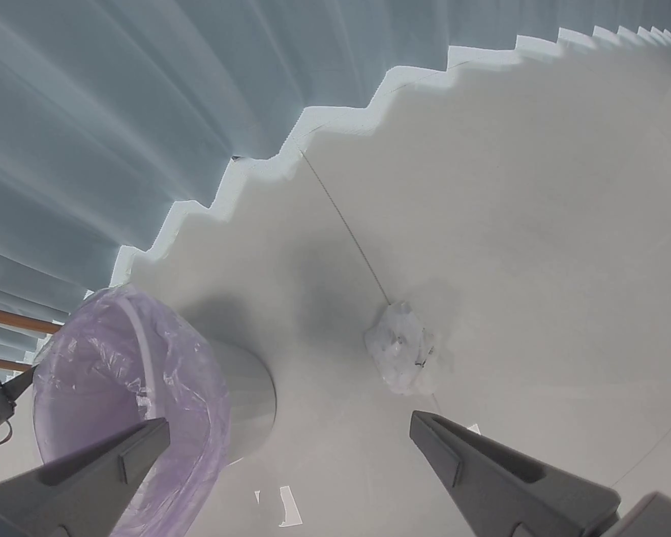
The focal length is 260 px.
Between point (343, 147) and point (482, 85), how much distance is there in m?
0.312

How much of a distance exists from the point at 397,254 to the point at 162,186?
52.9 centimetres

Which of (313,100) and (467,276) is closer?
(467,276)

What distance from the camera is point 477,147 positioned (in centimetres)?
40.1

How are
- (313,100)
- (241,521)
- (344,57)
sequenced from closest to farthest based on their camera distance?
(241,521), (344,57), (313,100)

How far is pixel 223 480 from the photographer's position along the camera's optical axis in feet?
1.008

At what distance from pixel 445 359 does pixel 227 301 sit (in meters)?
0.352

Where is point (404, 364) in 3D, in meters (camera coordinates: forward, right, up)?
(0.281, 0.079, -0.104)

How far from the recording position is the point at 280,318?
394 millimetres

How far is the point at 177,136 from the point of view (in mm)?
384

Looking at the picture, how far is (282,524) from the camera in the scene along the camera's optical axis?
0.854 ft

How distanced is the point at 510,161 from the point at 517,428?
37.7 cm

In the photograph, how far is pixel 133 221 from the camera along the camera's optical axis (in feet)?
1.559

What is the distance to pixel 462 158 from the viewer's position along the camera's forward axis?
0.402m

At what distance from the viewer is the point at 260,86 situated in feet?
1.264

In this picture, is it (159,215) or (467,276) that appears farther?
(159,215)

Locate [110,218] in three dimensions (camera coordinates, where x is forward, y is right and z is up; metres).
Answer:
(0.426, -0.465, 0.118)

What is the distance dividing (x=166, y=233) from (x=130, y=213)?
10.0cm

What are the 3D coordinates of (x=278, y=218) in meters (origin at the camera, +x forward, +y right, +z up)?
(0.461, -0.100, 0.090)

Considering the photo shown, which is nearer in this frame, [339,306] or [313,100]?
[339,306]

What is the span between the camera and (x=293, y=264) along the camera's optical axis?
423 millimetres

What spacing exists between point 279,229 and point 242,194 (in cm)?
13.3

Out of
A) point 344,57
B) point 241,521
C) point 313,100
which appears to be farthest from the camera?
point 313,100
